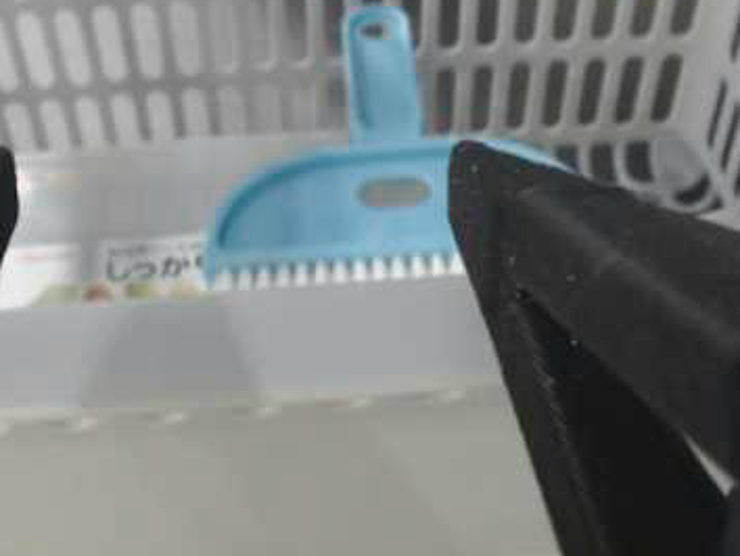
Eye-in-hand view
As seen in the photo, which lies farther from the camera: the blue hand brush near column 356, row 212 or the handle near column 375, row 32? The more distant is the handle.
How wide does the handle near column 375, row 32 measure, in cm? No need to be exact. Approximately 2 cm.
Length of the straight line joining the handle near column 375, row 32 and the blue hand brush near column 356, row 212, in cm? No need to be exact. About 9 cm, straight-line.
